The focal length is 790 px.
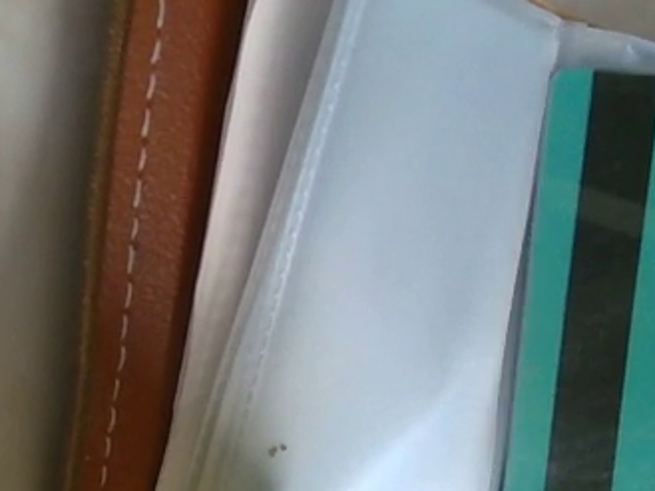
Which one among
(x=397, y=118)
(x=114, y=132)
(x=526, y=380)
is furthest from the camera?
(x=526, y=380)

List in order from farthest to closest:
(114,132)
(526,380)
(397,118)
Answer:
1. (526,380)
2. (397,118)
3. (114,132)

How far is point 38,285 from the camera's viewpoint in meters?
0.068

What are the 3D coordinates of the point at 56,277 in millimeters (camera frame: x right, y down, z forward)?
(-24, 3, 69)

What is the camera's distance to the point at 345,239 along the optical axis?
0.089m

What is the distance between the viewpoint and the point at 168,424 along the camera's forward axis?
0.078 m

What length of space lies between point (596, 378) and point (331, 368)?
0.054 metres

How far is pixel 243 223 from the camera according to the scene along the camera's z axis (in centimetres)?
7.8

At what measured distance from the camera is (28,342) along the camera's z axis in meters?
0.068

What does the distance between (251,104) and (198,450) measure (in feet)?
0.117

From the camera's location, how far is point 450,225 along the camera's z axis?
103mm

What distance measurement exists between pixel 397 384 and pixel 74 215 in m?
0.050

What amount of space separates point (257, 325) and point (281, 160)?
0.017 metres

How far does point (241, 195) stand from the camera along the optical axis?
78mm

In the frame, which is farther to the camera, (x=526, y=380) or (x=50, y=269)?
(x=526, y=380)

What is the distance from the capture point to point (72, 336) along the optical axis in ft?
0.234

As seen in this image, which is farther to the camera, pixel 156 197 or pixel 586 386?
pixel 586 386

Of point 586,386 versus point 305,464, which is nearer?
point 305,464

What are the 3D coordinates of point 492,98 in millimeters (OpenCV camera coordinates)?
(21, -19, 103)

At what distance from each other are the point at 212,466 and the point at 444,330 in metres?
0.040

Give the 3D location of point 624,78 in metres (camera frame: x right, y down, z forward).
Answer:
(0.043, -0.024, 0.118)

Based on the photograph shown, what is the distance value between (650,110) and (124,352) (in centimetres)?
8.8

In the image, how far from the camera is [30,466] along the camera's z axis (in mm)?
70
